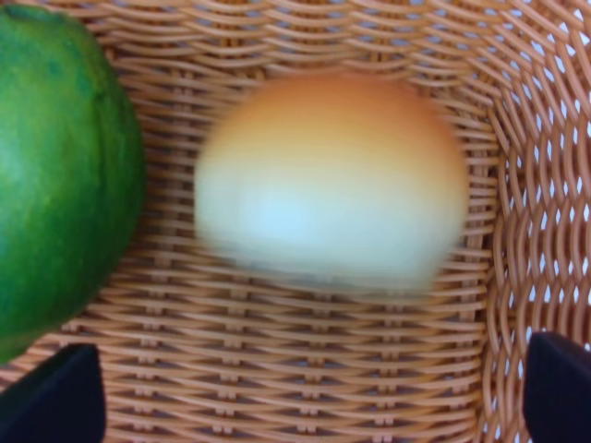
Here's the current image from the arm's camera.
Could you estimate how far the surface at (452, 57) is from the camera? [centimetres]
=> 18.6 cm
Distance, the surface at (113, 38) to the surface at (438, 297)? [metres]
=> 0.135 m
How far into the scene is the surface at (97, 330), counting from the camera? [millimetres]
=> 181 mm
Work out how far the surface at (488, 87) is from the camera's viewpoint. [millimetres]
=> 187 mm
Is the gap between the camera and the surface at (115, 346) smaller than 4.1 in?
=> no
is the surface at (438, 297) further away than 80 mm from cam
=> yes
